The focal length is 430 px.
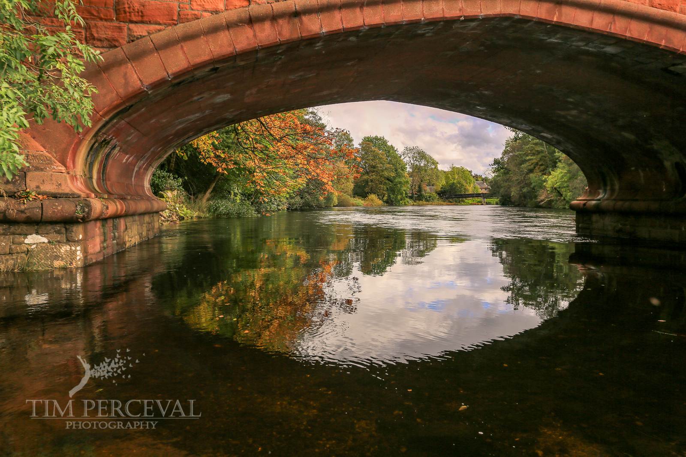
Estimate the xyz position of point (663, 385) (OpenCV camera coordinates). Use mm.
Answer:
(1757, 862, 2332)

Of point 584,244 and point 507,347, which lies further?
point 584,244

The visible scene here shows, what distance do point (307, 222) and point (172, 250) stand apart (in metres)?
11.0

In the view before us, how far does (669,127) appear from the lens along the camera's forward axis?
8.06 m

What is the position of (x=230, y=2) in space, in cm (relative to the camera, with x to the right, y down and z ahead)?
(-139, -278, 525)

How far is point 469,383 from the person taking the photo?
7.64ft

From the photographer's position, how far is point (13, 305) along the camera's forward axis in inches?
150

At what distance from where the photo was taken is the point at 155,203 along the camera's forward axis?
35.1ft

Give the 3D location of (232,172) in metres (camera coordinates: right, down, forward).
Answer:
(-5.60, -2.84, 21.52)

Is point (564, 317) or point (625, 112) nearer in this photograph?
point (564, 317)

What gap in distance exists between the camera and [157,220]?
40.3 feet

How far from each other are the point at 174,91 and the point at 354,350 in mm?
4967

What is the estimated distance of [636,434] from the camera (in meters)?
1.85

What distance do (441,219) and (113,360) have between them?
2129 centimetres

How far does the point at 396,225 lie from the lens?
55.5 ft

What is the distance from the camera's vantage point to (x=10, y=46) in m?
3.56

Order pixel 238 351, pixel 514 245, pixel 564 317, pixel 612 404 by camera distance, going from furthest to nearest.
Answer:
pixel 514 245 → pixel 564 317 → pixel 238 351 → pixel 612 404

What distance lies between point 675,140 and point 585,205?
4.00 metres

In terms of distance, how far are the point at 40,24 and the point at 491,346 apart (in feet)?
18.2

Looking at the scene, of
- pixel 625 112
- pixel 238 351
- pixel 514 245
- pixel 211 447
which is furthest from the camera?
pixel 514 245

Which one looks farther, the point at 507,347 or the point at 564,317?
the point at 564,317

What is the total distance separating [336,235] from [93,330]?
900 centimetres

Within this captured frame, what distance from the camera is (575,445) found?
69.6 inches
